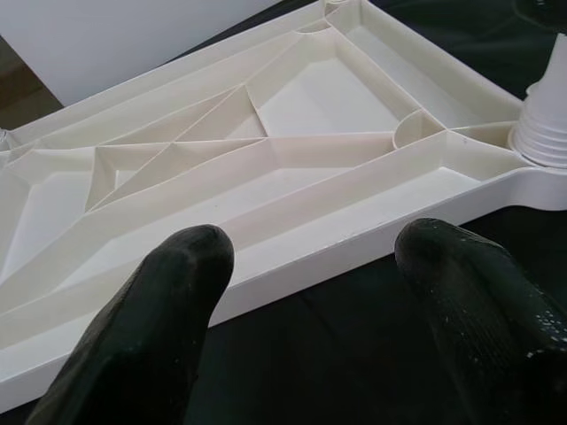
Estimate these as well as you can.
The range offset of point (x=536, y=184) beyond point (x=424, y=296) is 9 centimeters.
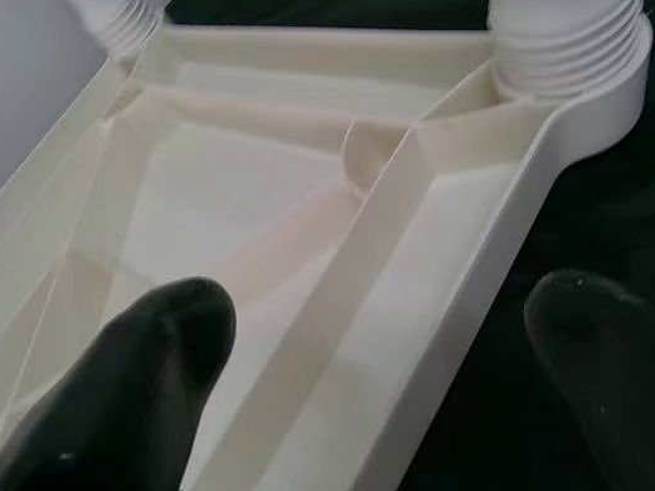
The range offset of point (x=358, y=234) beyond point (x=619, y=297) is 10 centimeters.
